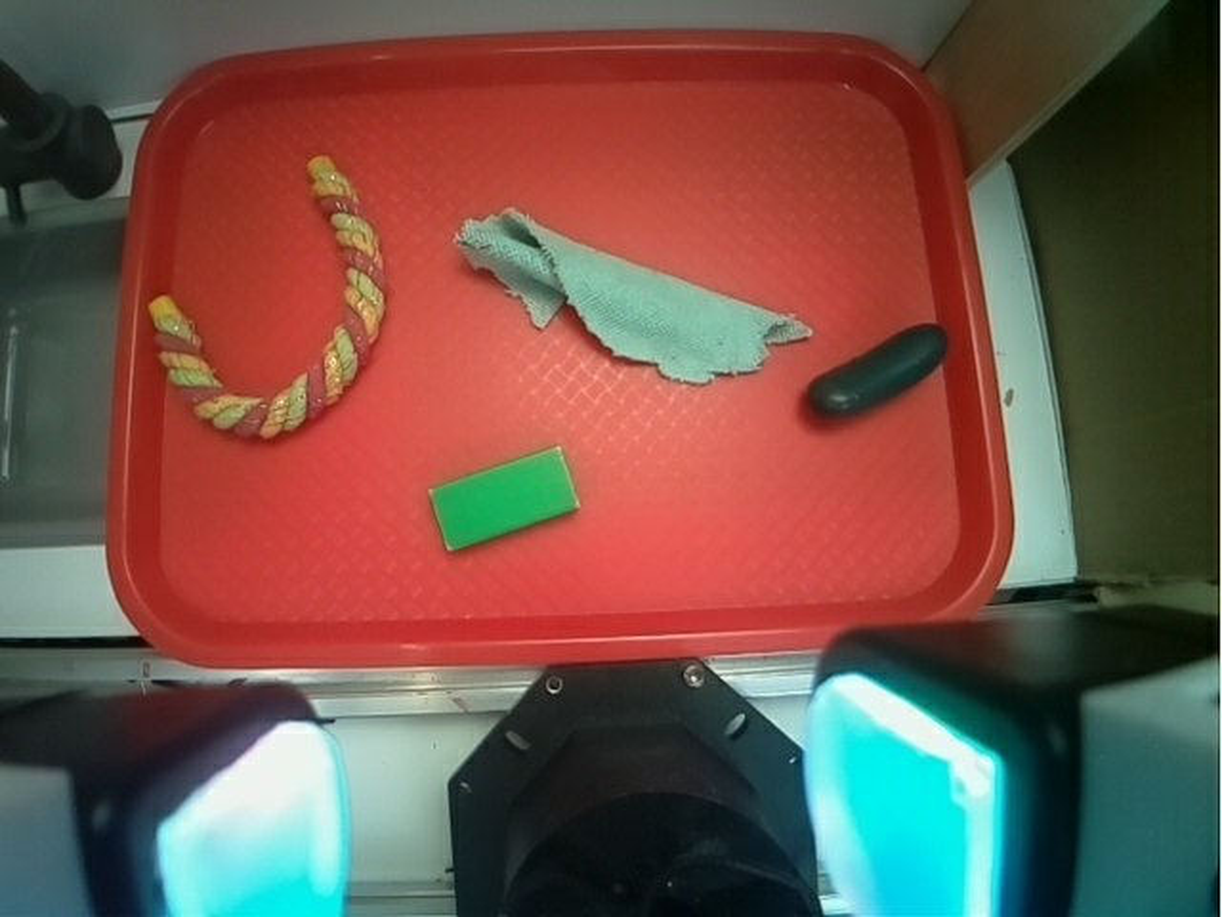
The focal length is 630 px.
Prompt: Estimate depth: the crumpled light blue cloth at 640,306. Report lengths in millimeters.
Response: 290 millimeters

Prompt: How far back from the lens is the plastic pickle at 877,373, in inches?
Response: 11.3 inches

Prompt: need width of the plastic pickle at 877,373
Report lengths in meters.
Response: 0.024 meters

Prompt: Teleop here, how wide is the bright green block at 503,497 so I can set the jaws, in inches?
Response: 1.2 inches

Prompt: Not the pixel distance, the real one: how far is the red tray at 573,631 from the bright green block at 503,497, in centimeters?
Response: 6.7 centimeters

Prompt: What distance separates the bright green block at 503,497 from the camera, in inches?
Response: 11.0 inches

